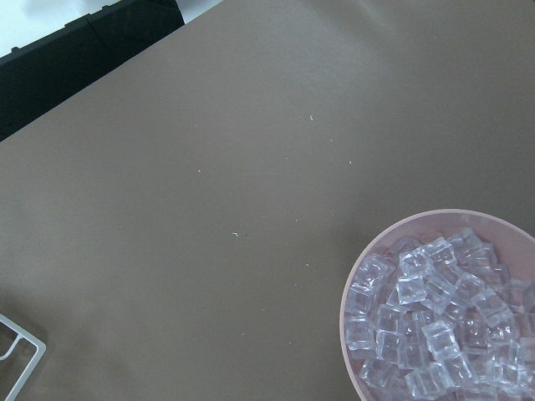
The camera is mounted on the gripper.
A grasp on the ice located at <410, 286> requires a jaw opening of about 2.5 cm.
The distance from the camera to the ice located at <410, 286> is 35.6 cm.
